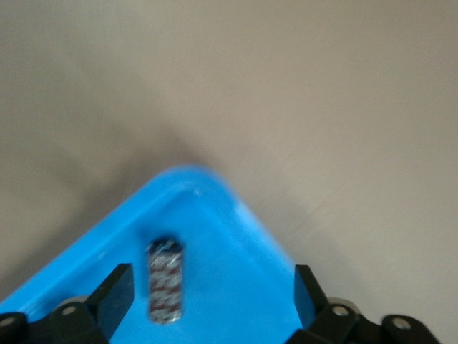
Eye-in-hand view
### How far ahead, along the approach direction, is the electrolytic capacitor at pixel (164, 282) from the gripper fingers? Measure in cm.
Around 5.3 cm to go.

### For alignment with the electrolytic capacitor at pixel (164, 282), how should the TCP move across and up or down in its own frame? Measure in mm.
You'd move 42 mm left and 27 mm down.

